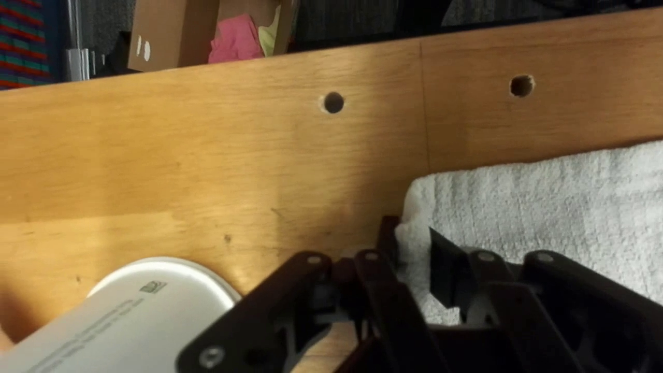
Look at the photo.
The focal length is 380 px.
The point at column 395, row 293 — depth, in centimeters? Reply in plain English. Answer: Relative to the camera, the point at column 395, row 293 sits at a depth of 10.0 cm.
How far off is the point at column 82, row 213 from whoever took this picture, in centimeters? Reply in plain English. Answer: From the viewpoint of this photo, the point at column 82, row 213 is 20.0 cm away.
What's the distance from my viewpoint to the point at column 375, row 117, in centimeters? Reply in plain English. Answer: The depth at the point at column 375, row 117 is 17.3 cm.
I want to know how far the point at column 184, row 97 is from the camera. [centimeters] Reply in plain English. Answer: The point at column 184, row 97 is at a depth of 18.5 cm.
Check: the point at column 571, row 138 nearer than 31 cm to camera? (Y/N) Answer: Y.
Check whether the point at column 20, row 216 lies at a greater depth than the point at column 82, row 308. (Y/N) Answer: Y.
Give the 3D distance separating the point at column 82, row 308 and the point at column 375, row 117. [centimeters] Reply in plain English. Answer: The 3D distance between the point at column 82, row 308 and the point at column 375, row 117 comes to 15.3 cm.
